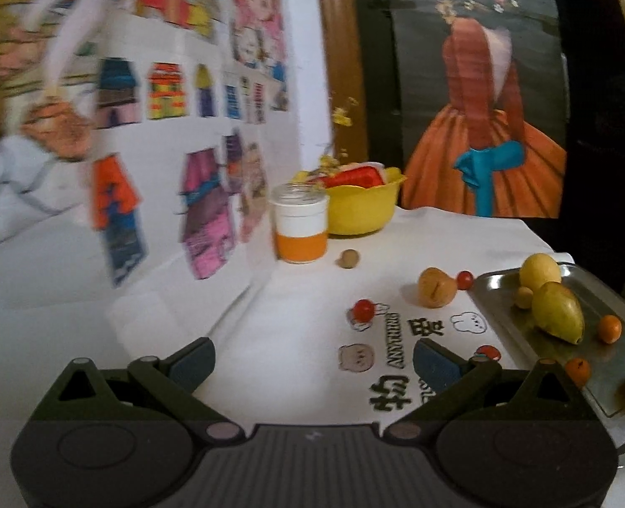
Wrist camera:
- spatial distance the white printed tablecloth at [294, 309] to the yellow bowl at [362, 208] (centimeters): 22.3
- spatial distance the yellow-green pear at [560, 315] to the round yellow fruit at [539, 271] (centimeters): 7.5
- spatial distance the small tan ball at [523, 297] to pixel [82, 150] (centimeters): 42.0
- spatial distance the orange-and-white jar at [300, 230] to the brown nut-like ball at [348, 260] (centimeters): 7.9
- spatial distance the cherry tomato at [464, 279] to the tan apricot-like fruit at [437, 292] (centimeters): 7.2
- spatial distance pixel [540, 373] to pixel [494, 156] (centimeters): 94.0
